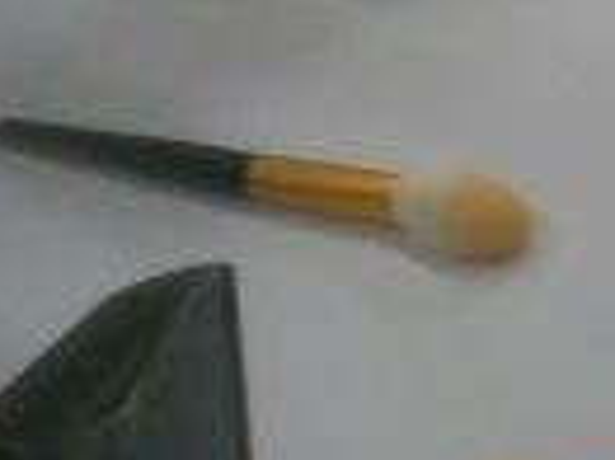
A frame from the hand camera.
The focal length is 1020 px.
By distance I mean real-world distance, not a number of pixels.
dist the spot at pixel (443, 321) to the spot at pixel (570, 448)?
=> 4.8 cm
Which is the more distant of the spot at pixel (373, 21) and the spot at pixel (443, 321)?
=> The spot at pixel (373, 21)
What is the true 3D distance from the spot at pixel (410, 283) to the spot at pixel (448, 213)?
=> 2.1 cm
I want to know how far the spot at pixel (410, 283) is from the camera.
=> 25.7 cm
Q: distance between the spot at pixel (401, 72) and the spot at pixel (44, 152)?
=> 11.2 cm
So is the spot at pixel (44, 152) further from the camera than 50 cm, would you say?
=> No
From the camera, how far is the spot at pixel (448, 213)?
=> 25.1 cm
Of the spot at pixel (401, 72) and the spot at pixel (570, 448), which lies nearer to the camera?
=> The spot at pixel (570, 448)
